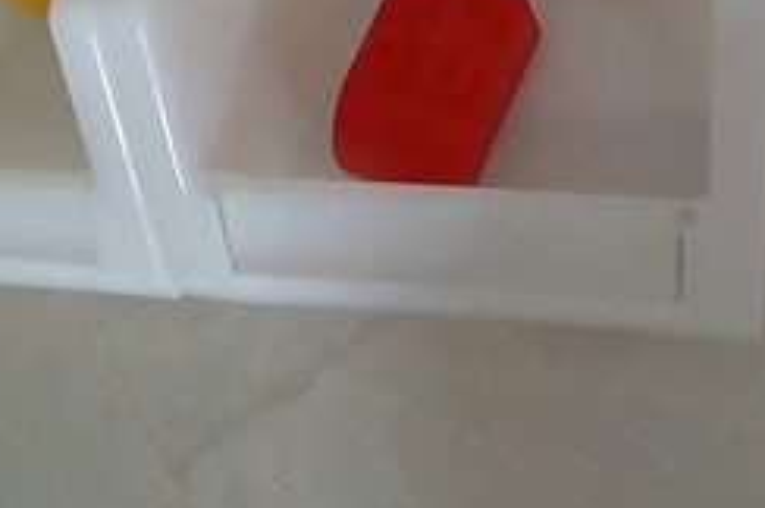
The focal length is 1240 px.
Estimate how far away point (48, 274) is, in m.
0.264
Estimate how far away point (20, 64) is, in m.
0.318
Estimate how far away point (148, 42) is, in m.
0.223
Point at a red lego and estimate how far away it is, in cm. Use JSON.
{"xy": [424, 98], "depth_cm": 26.4}
